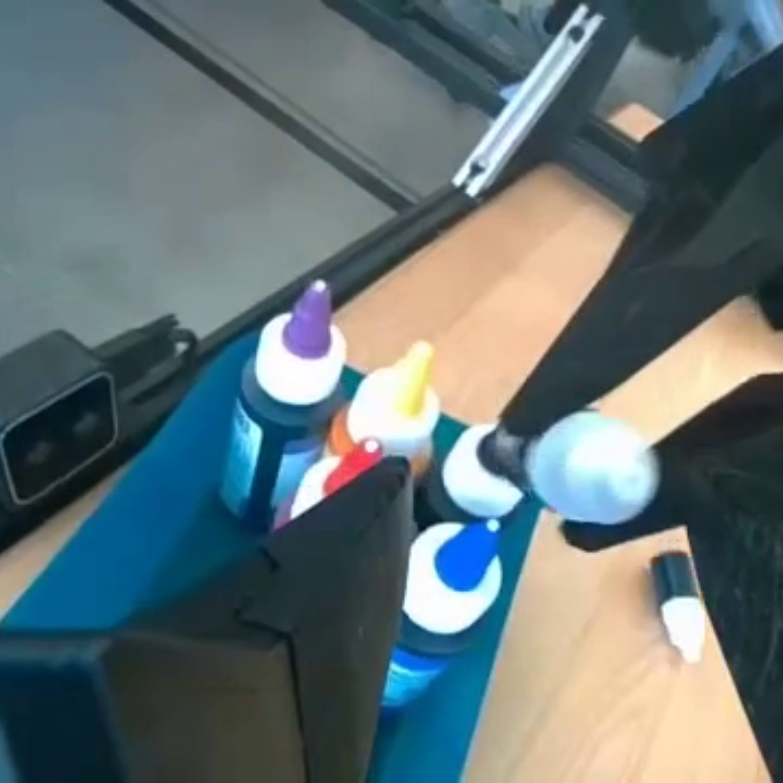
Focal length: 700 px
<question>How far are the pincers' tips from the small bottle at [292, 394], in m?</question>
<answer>Something like 0.129 m.</answer>
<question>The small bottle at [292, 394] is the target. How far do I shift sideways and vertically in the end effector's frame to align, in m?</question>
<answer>You'd move 0.068 m to the left and 0.023 m down.</answer>
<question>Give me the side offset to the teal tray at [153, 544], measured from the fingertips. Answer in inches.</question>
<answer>Best guess: 4.8 in to the left.</answer>
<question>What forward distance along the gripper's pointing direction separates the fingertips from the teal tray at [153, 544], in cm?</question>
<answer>Still 11.1 cm.</answer>
